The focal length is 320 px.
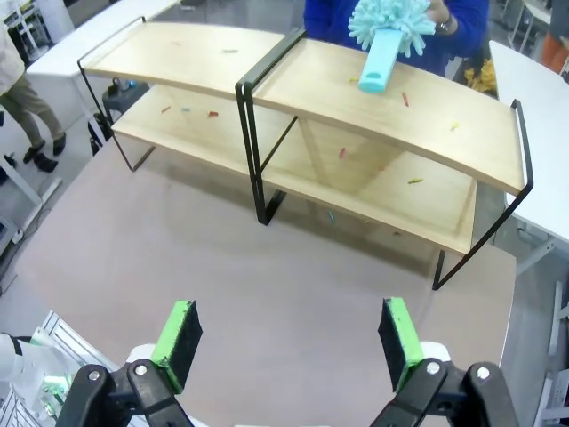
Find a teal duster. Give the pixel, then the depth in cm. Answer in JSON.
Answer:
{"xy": [388, 27], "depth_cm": 34.4}

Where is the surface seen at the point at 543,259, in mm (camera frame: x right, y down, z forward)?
(1464, 222, 1388)

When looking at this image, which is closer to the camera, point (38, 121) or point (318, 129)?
point (318, 129)

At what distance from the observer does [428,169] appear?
57.6cm

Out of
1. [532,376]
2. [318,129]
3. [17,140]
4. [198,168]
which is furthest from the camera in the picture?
[17,140]

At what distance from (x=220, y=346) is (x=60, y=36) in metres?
4.920

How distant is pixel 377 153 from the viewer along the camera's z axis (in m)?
0.600

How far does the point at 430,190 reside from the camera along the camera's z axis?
55.0cm

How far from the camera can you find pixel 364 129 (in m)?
0.388

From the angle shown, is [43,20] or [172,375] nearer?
[172,375]

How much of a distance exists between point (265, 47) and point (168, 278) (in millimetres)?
499

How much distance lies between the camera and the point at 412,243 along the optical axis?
0.675 meters

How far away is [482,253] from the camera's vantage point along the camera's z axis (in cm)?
65.0

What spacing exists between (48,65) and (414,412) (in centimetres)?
195.9

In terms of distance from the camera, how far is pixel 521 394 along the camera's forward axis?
1.046 metres

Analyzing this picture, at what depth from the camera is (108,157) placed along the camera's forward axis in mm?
849

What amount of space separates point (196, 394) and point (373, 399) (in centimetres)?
33.1

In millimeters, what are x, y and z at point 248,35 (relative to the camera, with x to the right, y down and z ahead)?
(-66, -340, 523)
